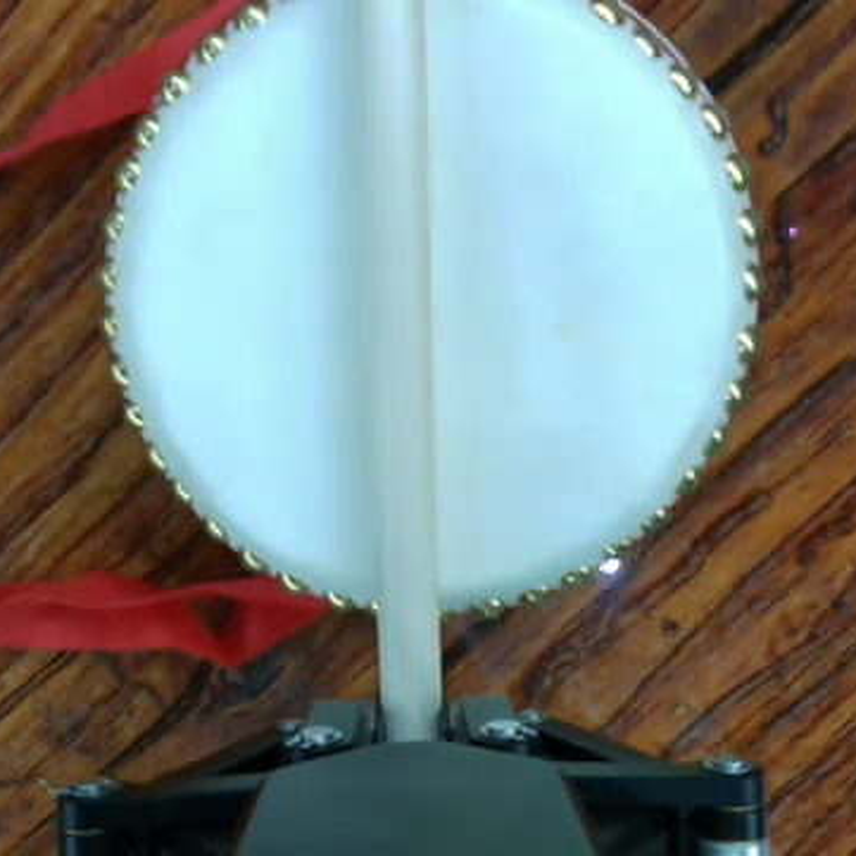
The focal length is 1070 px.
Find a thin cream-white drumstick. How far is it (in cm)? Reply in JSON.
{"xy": [395, 115], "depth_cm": 21.3}
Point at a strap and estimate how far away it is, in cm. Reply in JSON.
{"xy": [93, 614], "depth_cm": 38.7}
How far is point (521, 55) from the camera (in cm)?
24.8
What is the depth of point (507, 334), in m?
0.260
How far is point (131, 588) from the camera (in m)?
0.389
